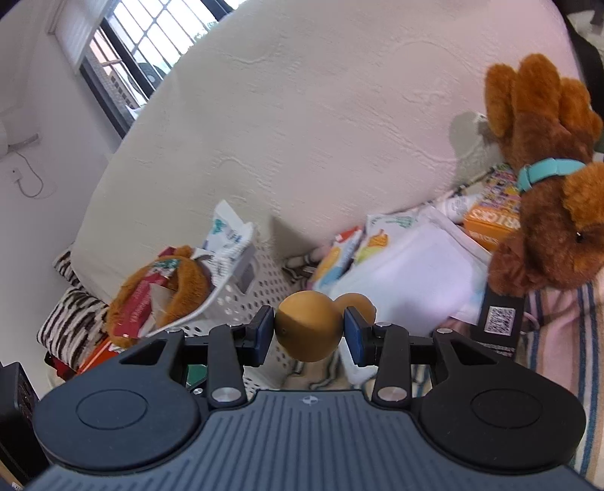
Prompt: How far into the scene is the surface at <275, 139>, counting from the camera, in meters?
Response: The surface at <275, 139> sits about 0.438 meters away.

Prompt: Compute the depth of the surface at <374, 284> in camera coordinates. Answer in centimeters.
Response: About 33.8 centimeters.

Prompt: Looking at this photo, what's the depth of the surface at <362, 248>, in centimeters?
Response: Close to 40.7 centimeters.

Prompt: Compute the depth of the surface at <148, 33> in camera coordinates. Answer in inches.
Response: The depth is 39.0 inches.

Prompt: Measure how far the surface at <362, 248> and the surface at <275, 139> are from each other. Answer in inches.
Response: It comes to 8.9 inches.

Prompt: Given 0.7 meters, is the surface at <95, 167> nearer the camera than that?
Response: No

